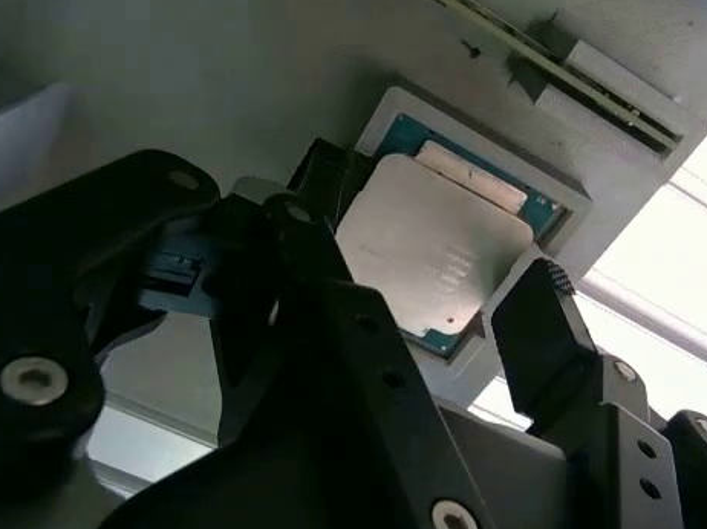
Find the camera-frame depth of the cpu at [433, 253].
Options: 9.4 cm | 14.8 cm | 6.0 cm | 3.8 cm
14.8 cm

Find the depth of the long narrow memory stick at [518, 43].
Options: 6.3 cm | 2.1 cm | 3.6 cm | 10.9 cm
10.9 cm

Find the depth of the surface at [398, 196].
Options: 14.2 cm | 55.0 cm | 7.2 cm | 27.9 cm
14.2 cm

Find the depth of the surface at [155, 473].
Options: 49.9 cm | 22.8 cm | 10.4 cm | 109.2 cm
22.8 cm

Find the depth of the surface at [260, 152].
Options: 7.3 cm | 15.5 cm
15.5 cm

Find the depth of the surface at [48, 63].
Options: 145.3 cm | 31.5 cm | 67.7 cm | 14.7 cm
14.7 cm

